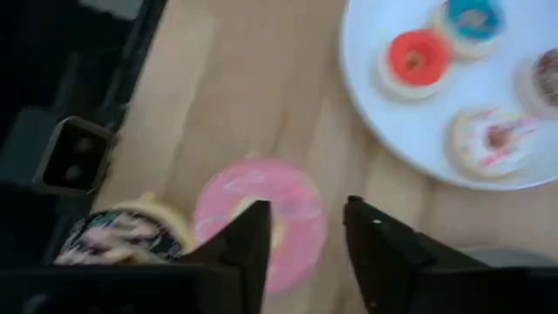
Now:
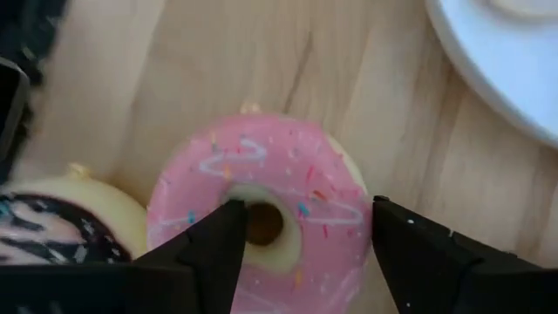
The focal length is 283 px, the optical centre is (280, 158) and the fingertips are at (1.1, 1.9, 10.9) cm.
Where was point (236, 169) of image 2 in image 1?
[247, 187]
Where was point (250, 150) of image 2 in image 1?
[255, 177]
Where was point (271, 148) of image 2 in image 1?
[267, 176]
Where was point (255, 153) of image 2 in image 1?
[258, 178]
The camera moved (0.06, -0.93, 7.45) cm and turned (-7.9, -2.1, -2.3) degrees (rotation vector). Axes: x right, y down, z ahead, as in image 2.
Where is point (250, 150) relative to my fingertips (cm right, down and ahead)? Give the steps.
In image 1: (255, 177)
Lens distortion: small
Corrected for the turn = (255, 177) rotated by (7.9, 2.1, 2.3) degrees = (265, 137)
Shift in x = 265 - 250 = 15 px
Pixels from centre = 265 - 280 = -15 px
Depth = (focal length * move right - pixels from centre * move ahead) / shift = (283 * 0.06 - (-15) * 7.45) / 15 = (16.98 - (-111.75)) / 15 = 128.73 / 15 = 8.6 cm
Right of the camera = (x - centre x) * depth / focal length = (250 - 280) * 8.6 / 283 = -0.9 cm
Down from the camera = (y - centre y) * depth / focal length = (150 - 158) * 8.6 / 283 = -0.2 cm
Offset = (right, down, depth) - fingertips = (-0.9, -0.2, 8.6) - (1.1, 1.9, 10.9) = (-2.0, -2.1, -2.3) cm
Is that point where the fingertips would close? no
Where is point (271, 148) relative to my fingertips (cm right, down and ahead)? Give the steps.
In image 1: (267, 176)
Lens distortion: small
Corrected for the turn = (267, 176) rotated by (7.9, 2.1, 2.3) degrees = (277, 137)
Shift in y = 137 - 148 = -11 px
Pixels from centre = 137 - 158 = -21 px
Depth = (focal length * move down - pixels from centre * move ahead) / shift = (283 * (-0.93) - (-21) * 7.45) / (-11) = (-263.19 - (-156.45)) / (-11) = -106.74 / (-11) = 9.7 cm
Right of the camera = (x - centre x) * depth / focal length = (271 - 280) * 9.7 / 283 = -0.3 cm
Down from the camera = (y - centre y) * depth / focal length = (148 - 158) * 9.7 / 283 = -0.3 cm
Offset = (right, down, depth) - fingertips = (-0.3, -0.3, 9.7) - (1.1, 1.9, 10.9) = (-1.4, -2.2, -1.2) cm
Is that point where the fingertips would close? no
